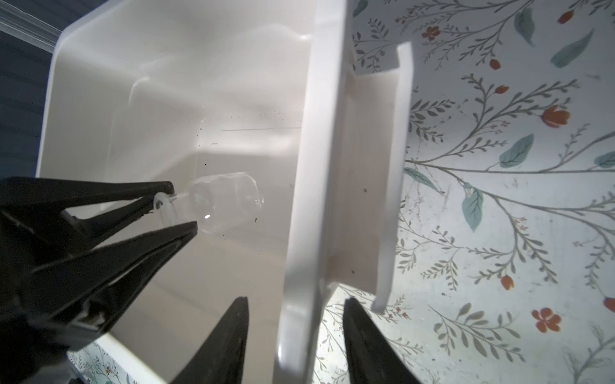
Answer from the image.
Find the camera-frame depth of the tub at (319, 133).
8.2 centimetres

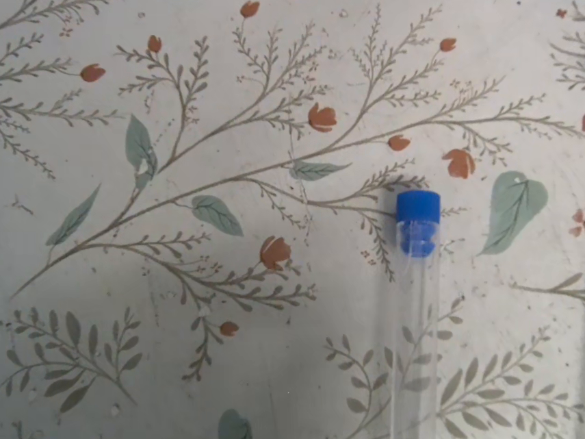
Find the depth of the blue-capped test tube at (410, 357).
16.0 centimetres

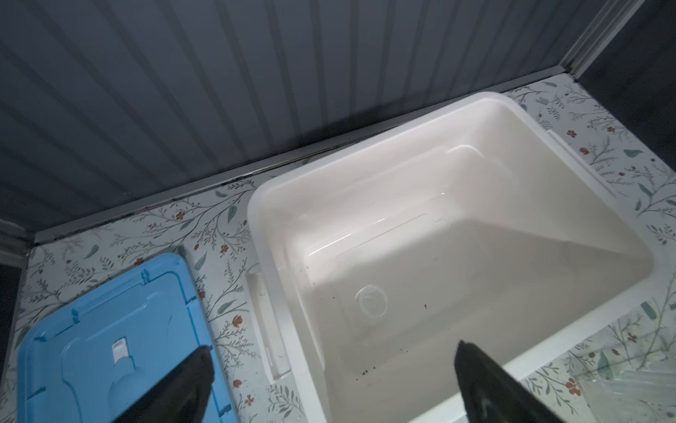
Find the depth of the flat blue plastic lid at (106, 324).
36.6 centimetres

